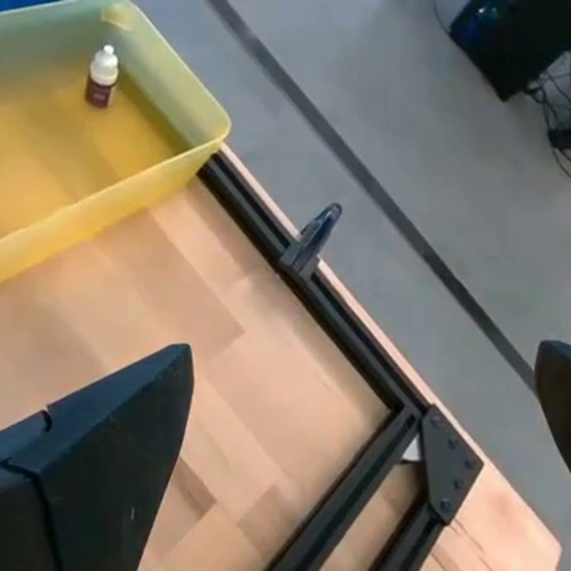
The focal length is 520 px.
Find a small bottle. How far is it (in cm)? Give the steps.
Location: (103, 70)
Opposite edges: (93, 103), (112, 46)
Span in the image = √((112 - 93)² + (103 - 46)²) = 60 px
Actual span ≈ 4.3 cm
Distance = focal length · actual span / span in the image = 520 · 4.3 / 60 = 37.3 cm
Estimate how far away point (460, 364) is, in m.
1.582
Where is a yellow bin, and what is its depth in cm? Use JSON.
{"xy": [11, 167], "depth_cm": 32.5}
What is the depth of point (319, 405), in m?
0.363
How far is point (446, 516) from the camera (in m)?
0.342
